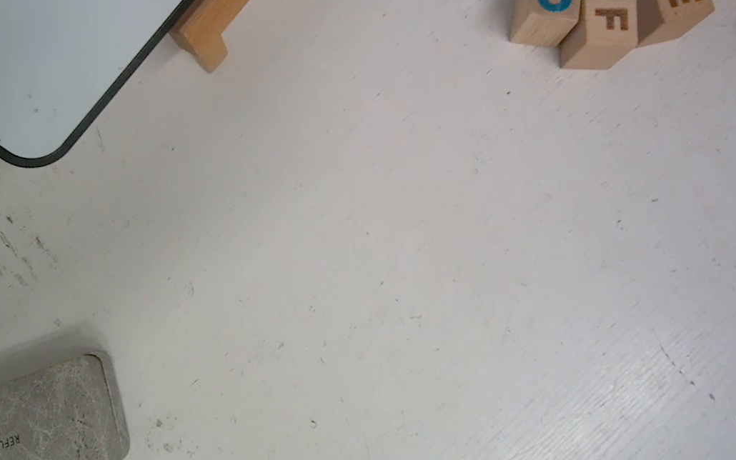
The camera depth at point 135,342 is 29cm.
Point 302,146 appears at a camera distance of 32cm.
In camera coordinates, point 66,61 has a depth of 23cm.
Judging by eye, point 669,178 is 34cm from the camera.
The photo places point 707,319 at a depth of 33cm.
